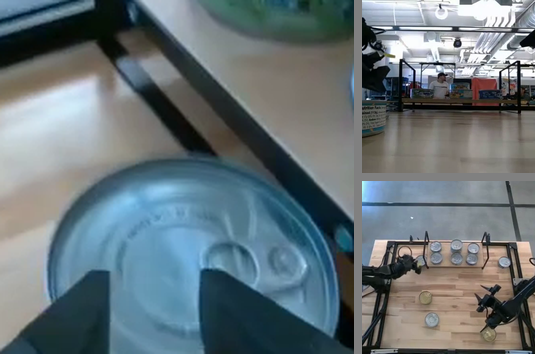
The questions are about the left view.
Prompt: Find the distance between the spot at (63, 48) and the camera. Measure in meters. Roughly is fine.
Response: 0.27 meters

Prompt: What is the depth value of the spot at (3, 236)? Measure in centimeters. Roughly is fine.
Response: 19 centimeters

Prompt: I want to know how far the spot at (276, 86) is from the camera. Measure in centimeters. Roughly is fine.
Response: 19 centimeters

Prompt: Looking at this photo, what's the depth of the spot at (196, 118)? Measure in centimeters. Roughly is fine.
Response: 24 centimeters

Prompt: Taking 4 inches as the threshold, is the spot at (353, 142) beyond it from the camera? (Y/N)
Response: Y

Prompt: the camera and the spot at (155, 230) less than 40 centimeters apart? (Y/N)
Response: Y

